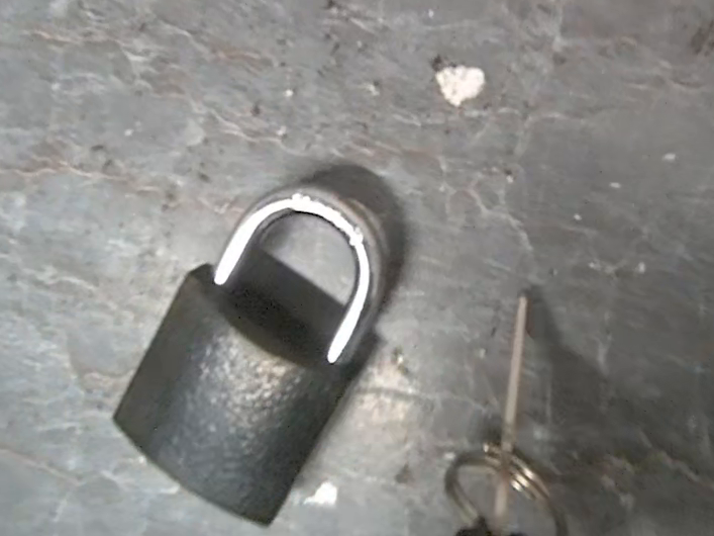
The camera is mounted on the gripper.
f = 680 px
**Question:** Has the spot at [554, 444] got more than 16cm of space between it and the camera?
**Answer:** no

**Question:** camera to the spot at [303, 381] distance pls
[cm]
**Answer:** 11.5cm

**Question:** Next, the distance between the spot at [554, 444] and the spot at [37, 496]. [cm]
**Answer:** 9.8cm

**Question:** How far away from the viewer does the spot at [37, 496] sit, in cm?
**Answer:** 14.9cm

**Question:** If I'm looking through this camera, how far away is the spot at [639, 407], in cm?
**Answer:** 11.0cm

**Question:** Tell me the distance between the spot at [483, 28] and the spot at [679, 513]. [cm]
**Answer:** 8.2cm

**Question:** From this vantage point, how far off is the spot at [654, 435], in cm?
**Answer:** 11.0cm

